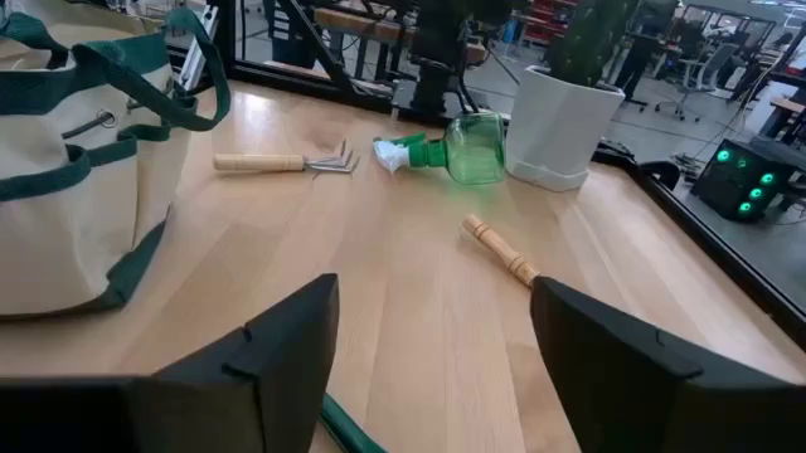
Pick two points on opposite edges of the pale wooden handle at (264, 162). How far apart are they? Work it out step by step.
Real size ≈ 9.1 cm
Edge pixels: (214, 162), (304, 163)
Apparent size = √((304 − 214)² + (163 − 162)²) = 90 px
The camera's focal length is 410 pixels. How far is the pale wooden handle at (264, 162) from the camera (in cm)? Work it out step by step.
Distance from the camera = focal length × real size ÷ apparent size = 410 × 9.1 ÷ 90 = 41.5 cm
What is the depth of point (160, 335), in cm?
24.3
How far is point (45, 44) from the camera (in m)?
0.267
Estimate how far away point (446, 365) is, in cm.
27.0
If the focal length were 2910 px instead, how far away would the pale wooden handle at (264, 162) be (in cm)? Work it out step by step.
Distance from the camera = focal length × real size ÷ apparent size = 2910 × 9.1 ÷ 90 = 294.2 cm
